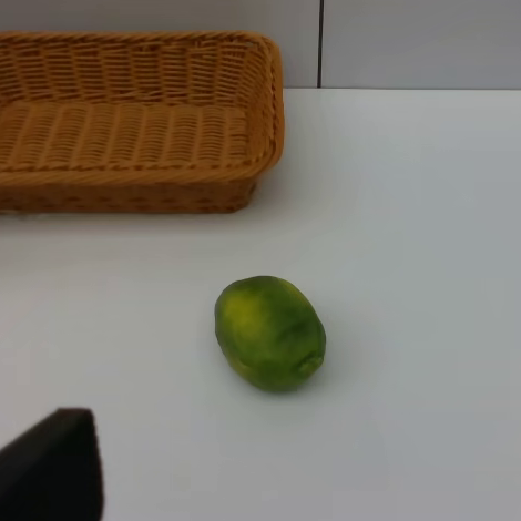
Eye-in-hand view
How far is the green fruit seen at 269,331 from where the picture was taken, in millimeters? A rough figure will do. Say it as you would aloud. Three hundred ninety-two millimetres
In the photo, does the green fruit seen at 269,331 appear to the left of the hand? Yes
